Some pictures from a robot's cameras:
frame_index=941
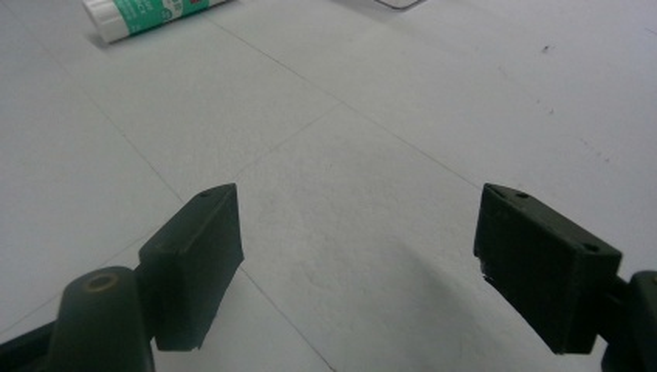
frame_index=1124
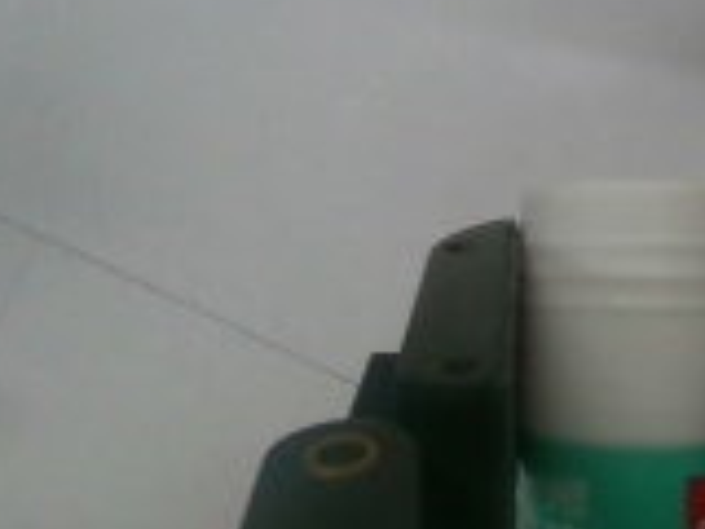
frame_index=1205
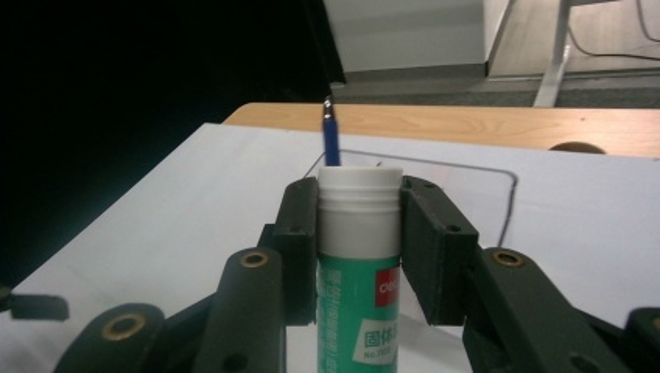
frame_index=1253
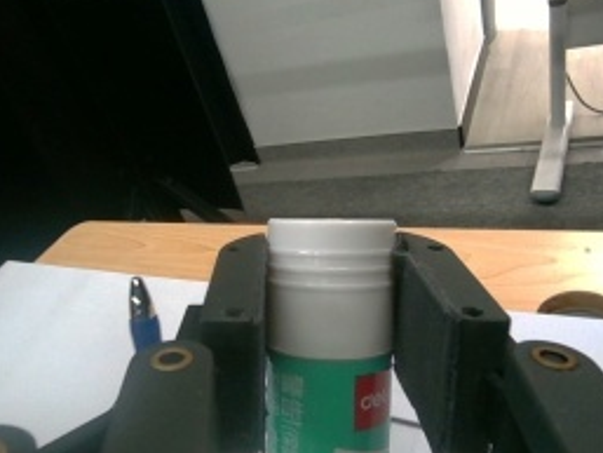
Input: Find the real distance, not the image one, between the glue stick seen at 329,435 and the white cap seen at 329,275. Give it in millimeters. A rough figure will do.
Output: 28 mm
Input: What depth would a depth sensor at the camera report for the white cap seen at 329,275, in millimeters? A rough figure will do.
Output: 91 mm
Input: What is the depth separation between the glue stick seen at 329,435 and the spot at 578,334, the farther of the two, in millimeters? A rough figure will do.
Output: 190 mm
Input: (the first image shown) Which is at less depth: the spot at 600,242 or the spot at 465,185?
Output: The spot at 600,242
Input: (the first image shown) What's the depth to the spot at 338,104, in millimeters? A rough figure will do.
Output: 177 mm
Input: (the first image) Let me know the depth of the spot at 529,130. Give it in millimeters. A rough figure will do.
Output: 167 mm
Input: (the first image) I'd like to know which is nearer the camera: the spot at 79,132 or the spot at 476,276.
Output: The spot at 476,276
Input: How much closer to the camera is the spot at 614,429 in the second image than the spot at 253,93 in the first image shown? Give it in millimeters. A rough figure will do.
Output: 99 mm
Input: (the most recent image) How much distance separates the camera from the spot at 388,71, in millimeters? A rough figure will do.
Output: 1637 mm
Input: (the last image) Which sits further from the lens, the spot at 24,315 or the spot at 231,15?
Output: The spot at 231,15
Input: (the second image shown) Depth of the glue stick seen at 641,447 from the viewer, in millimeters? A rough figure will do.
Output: 82 mm
